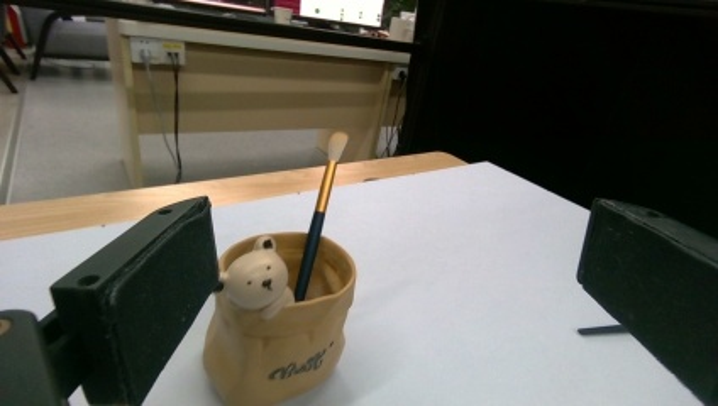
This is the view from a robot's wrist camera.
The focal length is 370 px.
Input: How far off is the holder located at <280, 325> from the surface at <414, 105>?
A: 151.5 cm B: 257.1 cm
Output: A: 151.5 cm
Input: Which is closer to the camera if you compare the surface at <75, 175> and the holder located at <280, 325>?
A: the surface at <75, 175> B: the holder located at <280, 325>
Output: B: the holder located at <280, 325>
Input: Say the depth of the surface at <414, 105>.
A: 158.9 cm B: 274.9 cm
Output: A: 158.9 cm
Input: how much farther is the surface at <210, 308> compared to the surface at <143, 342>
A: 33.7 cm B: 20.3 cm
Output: B: 20.3 cm
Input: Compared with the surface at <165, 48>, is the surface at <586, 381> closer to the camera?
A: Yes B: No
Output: A: Yes
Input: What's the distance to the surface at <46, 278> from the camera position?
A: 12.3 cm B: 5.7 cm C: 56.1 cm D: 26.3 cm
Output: D: 26.3 cm
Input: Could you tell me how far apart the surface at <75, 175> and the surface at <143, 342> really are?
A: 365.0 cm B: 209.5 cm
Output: B: 209.5 cm
